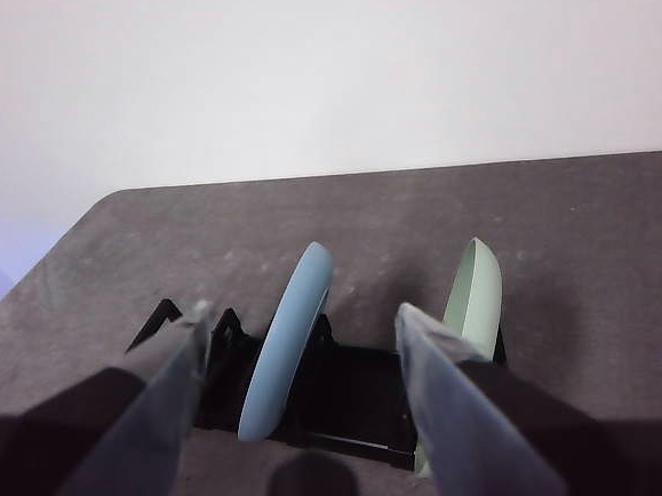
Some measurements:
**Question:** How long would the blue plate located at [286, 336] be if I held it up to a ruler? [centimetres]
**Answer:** about 17.9 cm

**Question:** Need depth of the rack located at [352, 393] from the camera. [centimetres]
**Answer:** about 54.0 cm

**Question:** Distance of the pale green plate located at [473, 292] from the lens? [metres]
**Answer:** about 0.357 m

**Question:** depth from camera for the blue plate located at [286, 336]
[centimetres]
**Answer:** about 40.9 cm

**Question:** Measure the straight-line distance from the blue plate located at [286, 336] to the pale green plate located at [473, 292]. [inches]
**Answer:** about 5.8 in

